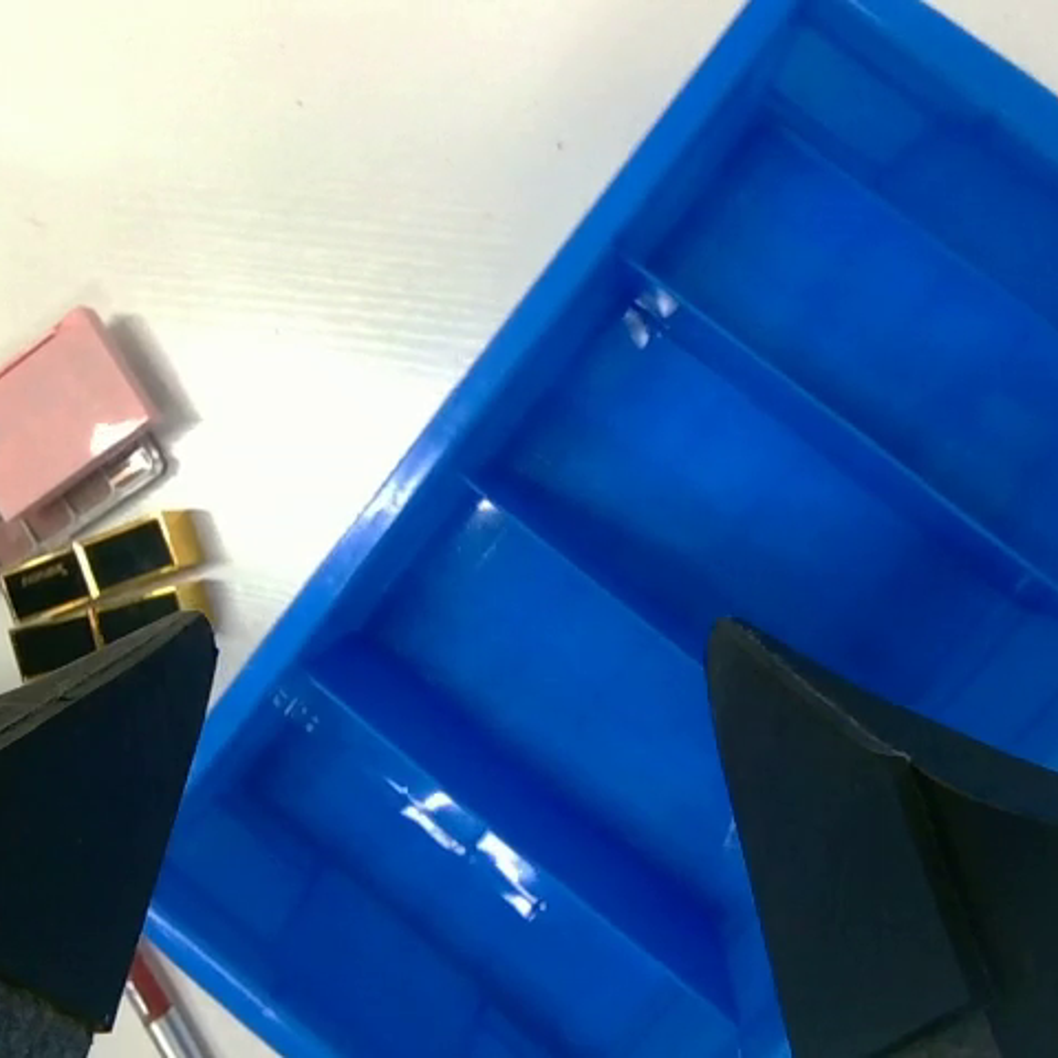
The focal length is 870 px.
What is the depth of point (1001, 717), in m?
0.264
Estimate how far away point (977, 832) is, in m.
0.067
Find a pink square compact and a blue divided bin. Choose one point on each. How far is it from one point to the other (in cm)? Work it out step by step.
Pink square compact: pixel (65, 406), depth ~ 32.5 cm
Blue divided bin: pixel (849, 177), depth ~ 30.3 cm
Offset across the image ~ 29.8 cm
Depth offset = 32.5 - 30.3 = 2.2 cm
Total distance = sqrt(offset across the image**2 + depth offset**2) = sqrt(29.8**2 + 2.2**2) = 29.9 cm
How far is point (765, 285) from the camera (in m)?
0.310
